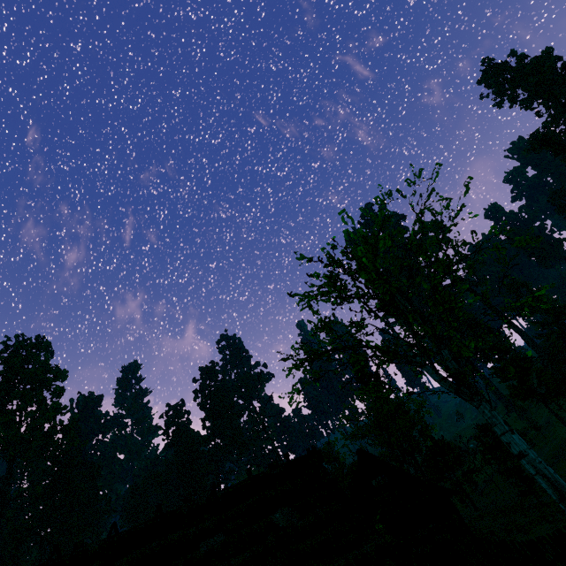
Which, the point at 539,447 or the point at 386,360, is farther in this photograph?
the point at 539,447

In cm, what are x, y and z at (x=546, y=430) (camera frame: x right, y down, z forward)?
(4171, 2327, 4472)

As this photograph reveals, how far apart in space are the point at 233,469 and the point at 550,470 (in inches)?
3054

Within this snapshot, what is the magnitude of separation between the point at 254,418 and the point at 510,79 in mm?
87122

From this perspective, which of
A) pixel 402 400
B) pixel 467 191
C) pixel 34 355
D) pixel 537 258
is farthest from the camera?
pixel 537 258

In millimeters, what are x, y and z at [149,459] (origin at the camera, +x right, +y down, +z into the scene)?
(-37254, 49057, 78688)

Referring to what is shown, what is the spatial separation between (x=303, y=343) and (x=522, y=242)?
1175 centimetres

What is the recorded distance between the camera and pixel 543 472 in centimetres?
951

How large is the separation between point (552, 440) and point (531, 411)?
22124 millimetres

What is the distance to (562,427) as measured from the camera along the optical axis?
3781 centimetres

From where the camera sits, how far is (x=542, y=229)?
77.9m

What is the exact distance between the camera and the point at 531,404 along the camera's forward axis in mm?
57500

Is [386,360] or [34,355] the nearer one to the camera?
[386,360]

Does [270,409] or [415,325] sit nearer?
[415,325]

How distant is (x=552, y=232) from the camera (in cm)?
7619

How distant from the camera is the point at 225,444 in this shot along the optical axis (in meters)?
64.1

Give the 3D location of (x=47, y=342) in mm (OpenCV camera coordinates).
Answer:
(-52753, 13362, 63344)

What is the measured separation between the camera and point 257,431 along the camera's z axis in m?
65.1

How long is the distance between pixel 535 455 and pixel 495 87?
245ft

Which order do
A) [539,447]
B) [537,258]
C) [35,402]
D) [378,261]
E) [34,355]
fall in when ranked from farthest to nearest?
1. [537,258]
2. [34,355]
3. [35,402]
4. [539,447]
5. [378,261]

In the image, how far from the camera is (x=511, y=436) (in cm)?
1026

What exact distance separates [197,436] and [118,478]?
37.1 metres

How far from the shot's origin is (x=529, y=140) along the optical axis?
52.1 metres
